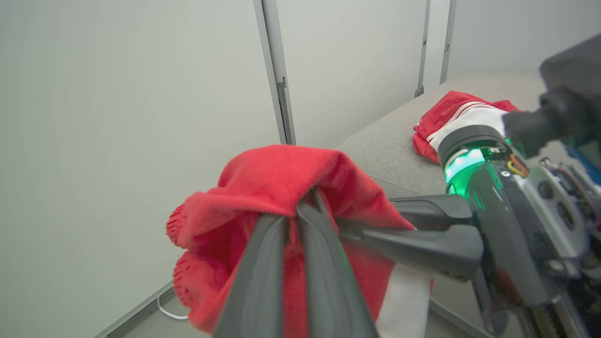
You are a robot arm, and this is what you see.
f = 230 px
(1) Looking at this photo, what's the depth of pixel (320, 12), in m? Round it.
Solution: The camera is 0.75 metres from pixel (320, 12).
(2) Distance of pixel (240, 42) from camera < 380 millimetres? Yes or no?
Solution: No.
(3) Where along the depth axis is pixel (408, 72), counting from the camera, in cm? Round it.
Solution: About 132 centimetres.
